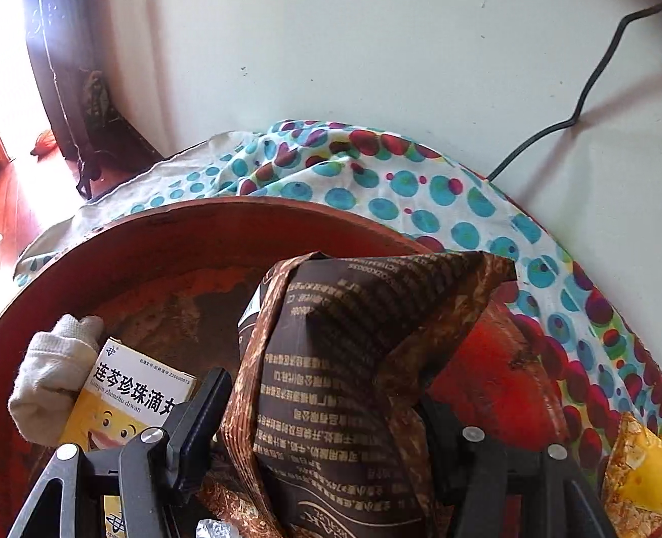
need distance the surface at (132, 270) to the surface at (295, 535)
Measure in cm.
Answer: around 16.3 cm
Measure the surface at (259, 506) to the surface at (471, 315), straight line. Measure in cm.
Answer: around 8.2 cm
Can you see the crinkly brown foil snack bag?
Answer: yes
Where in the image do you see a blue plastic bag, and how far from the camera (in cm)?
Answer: no blue plastic bag in this image
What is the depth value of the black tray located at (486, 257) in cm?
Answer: not in view
